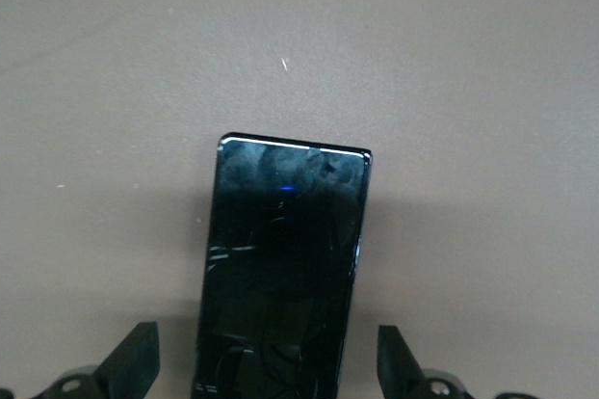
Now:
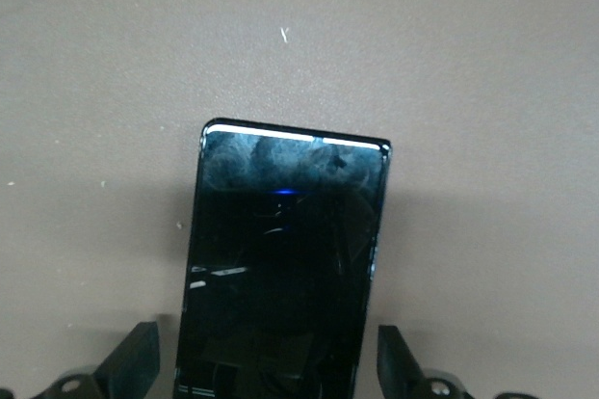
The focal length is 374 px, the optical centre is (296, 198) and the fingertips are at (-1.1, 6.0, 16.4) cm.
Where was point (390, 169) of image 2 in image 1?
[371, 173]
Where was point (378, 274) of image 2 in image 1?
[363, 260]
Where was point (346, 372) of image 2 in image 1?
[335, 358]
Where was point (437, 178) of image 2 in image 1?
[410, 180]
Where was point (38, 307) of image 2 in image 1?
[77, 290]
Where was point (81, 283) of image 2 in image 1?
[116, 268]
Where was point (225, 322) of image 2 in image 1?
[236, 300]
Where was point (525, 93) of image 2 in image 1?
[481, 111]
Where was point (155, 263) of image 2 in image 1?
[178, 252]
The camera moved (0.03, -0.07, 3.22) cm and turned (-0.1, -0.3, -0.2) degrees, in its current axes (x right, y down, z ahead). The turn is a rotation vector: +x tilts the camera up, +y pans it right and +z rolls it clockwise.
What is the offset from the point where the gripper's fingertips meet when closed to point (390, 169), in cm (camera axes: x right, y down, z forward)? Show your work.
In image 1: (371, 173)
Lens distortion: small
With the camera's turn undone = (371, 173) rotated by (0.1, 0.3, 0.2) degrees = (373, 173)
Shift in x = 373 − 390 = -17 px
Pixels from centre = 373 − 296 = 77 px
Depth = (focal length × move right − pixels from centre × move ahead) ÷ shift = (374 × 0.03 − 77 × 3.22) ÷ (-17) = (11.22 − 247.94) ÷ (-17) = -236.72 ÷ (-17) = 13.9 cm
Right of the camera = (x − centre x) × depth ÷ focal length = (390 − 296) × 13.9 ÷ 374 = 3.5 cm
Down from the camera = (y − centre y) × depth ÷ focal length = (169 − 198) × 13.9 ÷ 374 = -1.1 cm
From the fingertips = (right, down, depth) − fingertips = (3.5, -1.1, 13.9) − (-1.1, 6.0, 16.4) = (4.6, -7.1, -2.5) cm
If I closed now, would that point be between the fingertips? no
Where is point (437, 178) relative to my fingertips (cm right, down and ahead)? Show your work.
In image 1: (410, 180)
Lens distortion: small
With the camera's turn undone = (410, 180) rotated by (0.1, 0.3, 0.2) degrees = (412, 180)
Shift in x = 412 − 437 = -25 px
Pixels from centre = 412 − 296 = 116 px
Depth = (focal length × move right − pixels from centre × move ahead) ÷ shift = (374 × 0.03 − 116 × 3.22) ÷ (-25) = (11.22 − 373.52) ÷ (-25) = -362.3 ÷ (-25) = 14.5 cm
Right of the camera = (x − centre x) × depth ÷ focal length = (437 − 296) × 14.5 ÷ 374 = 5.5 cm
Down from the camera = (y − centre y) × depth ÷ focal length = (178 − 198) × 14.5 ÷ 374 = -0.8 cm
From the fingertips = (right, down, depth) − fingertips = (5.5, -0.8, 14.5) − (-1.1, 6.0, 16.4) = (6.6, -6.8, -1.9) cm
If I closed now, would that point be between the fingertips? no
